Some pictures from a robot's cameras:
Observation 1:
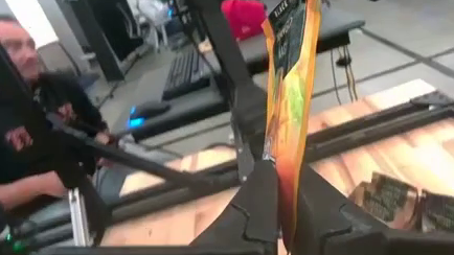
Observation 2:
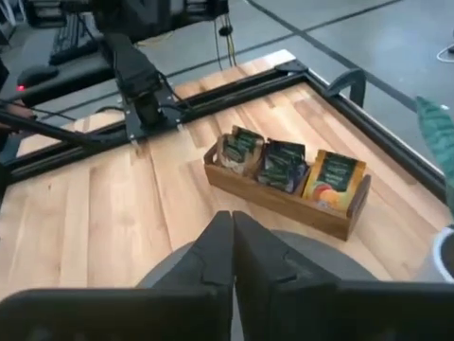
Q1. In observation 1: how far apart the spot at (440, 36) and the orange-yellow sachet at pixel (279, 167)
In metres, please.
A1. Measured point to point, the spot at (440, 36) and the orange-yellow sachet at pixel (279, 167) are 3.608 m apart.

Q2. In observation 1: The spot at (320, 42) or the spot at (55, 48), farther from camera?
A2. Seen from the camera, of the spot at (320, 42) and the spot at (55, 48) the further one is the spot at (55, 48).

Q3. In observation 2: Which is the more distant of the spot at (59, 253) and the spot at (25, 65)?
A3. Depth comparison of the spot at (59, 253) and the spot at (25, 65): the farther is the spot at (25, 65).

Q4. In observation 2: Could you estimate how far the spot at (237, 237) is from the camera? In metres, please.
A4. Measured from the camera, the spot at (237, 237) is 0.086 m away.

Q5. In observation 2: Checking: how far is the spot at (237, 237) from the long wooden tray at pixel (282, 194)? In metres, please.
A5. The 3D distance between the spot at (237, 237) and the long wooden tray at pixel (282, 194) comes to 0.372 m.

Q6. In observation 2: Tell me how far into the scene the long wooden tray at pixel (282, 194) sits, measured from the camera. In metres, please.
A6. The range from the camera to the long wooden tray at pixel (282, 194) is 0.450 m.

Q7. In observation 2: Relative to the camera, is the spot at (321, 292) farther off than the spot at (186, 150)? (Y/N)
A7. N

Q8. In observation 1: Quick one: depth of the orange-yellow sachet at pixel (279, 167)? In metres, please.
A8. The orange-yellow sachet at pixel (279, 167) sits 0.096 m from the camera.

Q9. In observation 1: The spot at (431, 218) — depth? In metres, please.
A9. In camera coordinates, the spot at (431, 218) has a depth of 0.377 m.

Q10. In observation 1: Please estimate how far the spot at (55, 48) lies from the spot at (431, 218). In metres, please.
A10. The segment joining the spot at (55, 48) and the spot at (431, 218) has a length of 5.331 m.

